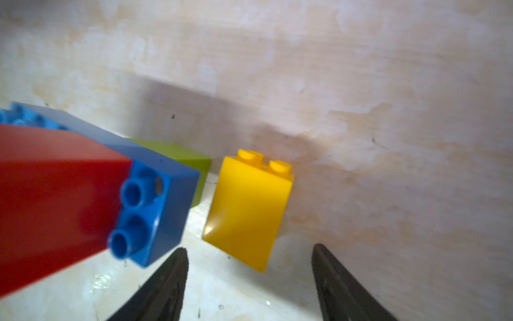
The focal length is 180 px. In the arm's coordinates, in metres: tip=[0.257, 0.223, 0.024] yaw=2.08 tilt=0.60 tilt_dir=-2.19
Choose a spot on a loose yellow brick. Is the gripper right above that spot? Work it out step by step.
Loose yellow brick: at (247, 211)
Where the gripper would land: (257, 245)
Offset right in the image: about 0.003 m
Offset up in the image: about 0.026 m
Image right, in the arm's axes = (cos(yaw), sin(yaw)) = (cos(2.08), sin(2.08)) = (-0.487, 0.873)
Image up, in the arm's axes = (-sin(yaw), cos(yaw)) = (-0.873, -0.487)
Move = offset right * image right + offset up * image up = 0.003 * (-0.487, 0.873) + 0.026 * (-0.873, -0.487) = (-0.024, -0.010) m
New position = tip + move = (0.257, 0.223) + (-0.024, -0.010) = (0.233, 0.213) m
Length of the move = sqrt((-0.024)^2 + (-0.010)^2) = 0.026 m
Lined up (within 0.02 m)? 0.026 >= 0.02, so no
